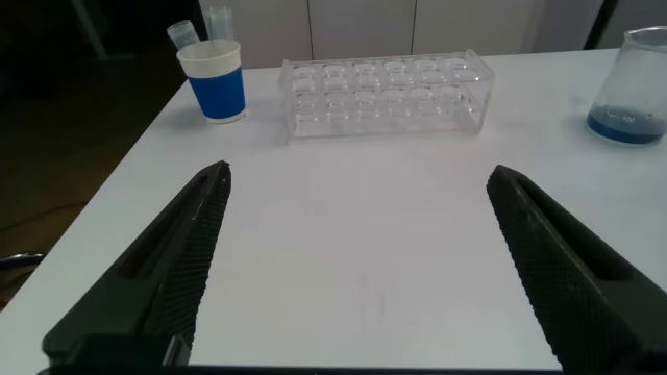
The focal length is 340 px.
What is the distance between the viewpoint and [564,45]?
3.923 ft

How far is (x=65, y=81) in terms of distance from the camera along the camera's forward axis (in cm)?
267.7

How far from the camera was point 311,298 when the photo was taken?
10.00 inches

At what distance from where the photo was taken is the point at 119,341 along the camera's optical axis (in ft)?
0.20

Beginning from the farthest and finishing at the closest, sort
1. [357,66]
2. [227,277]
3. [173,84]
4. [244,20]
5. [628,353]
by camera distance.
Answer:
[173,84] > [244,20] > [357,66] > [227,277] > [628,353]

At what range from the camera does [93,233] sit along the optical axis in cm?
31.9

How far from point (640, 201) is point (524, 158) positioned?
0.10 metres

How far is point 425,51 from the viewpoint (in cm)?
130.4

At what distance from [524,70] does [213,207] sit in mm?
582

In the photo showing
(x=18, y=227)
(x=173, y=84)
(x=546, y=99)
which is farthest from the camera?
(x=173, y=84)

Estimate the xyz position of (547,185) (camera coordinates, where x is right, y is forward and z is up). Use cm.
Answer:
(21.6, 32.9, 0.0)

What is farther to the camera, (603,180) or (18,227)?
(18,227)

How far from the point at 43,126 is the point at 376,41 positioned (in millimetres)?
2185

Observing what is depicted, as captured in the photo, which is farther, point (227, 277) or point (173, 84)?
point (173, 84)

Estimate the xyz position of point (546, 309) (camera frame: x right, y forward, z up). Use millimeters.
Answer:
(56, 85, -31)

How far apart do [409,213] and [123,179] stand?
316 mm

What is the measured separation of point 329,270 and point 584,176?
0.905 feet

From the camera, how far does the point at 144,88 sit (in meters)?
2.48

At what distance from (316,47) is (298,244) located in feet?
4.04

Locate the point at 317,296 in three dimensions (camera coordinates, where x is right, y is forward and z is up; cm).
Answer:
(-0.8, 25.5, -8.3)

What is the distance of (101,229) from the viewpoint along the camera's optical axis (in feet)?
1.06

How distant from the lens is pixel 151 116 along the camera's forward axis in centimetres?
215.1

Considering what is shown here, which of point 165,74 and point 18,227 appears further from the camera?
point 165,74
